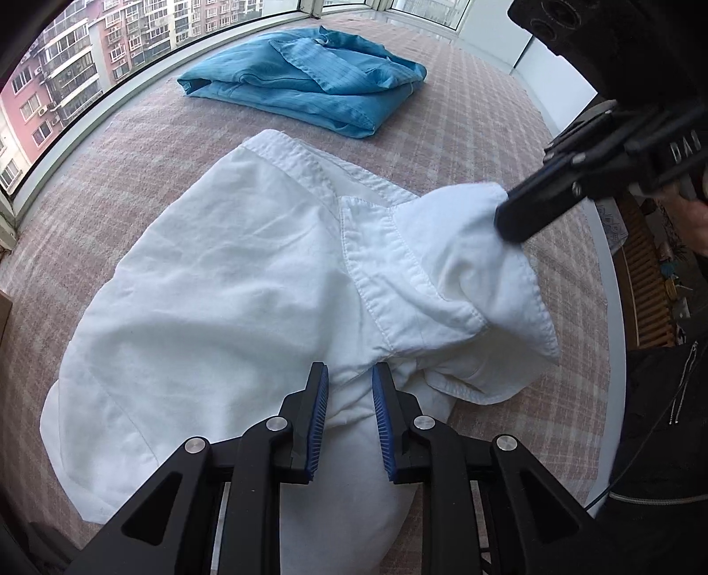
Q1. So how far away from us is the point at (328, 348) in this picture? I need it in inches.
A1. About 4.5 inches

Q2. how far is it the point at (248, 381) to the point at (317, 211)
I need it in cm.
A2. About 9.0 centimeters

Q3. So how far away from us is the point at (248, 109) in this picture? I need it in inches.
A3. About 8.7 inches

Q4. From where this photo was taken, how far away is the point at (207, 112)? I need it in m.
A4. About 0.211 meters

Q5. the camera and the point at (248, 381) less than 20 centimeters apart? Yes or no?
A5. Yes

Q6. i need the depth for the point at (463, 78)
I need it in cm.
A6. About 39.7 centimeters

